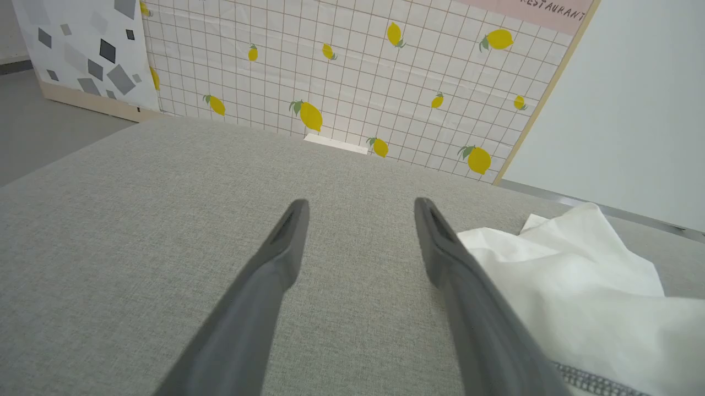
Relative to the camera, the point at [133, 307] sits at a depth of 7 in.
Relative to the camera, the point at [151, 171] sits at a depth of 11 in.
Relative to the camera, the point at [448, 190] sits at a depth of 15 in.
Relative to the camera, the point at [80, 359] sits at a depth of 6 in.
Relative to the camera, the point at [102, 282] sits at a depth of 7 in.
Relative to the camera, the point at [483, 209] sits at a depth of 14 in.
Relative to the camera, the point at [118, 279] sits at a depth of 7 in.
Straight-line distance, the point at [448, 190] to the point at [151, 171]: 14 in.
